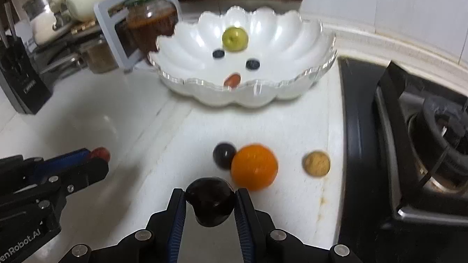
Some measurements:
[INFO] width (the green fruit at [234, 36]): 0.047 m
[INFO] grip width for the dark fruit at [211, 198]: 0.024 m
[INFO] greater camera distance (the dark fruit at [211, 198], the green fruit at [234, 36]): The green fruit
